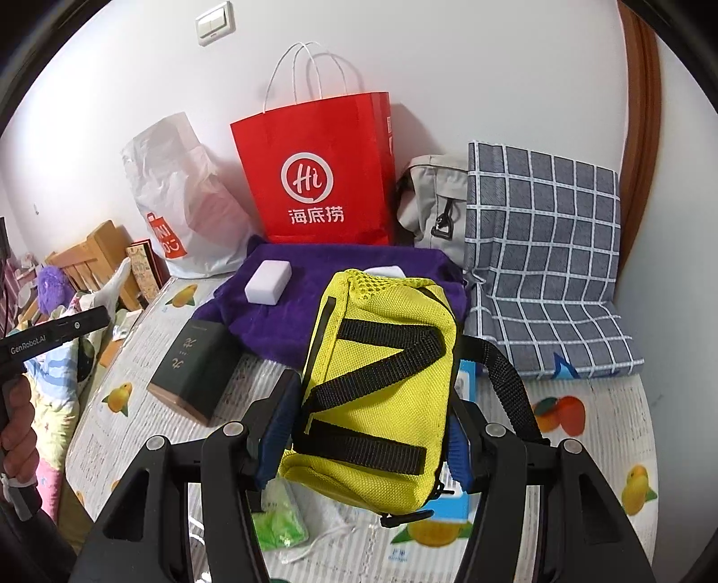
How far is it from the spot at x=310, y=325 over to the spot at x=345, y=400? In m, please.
Approximately 0.28 m.
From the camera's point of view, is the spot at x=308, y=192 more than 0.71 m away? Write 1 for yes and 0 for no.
0
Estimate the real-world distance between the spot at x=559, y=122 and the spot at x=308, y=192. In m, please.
Approximately 0.46 m.
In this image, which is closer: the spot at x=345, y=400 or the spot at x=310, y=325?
The spot at x=345, y=400.
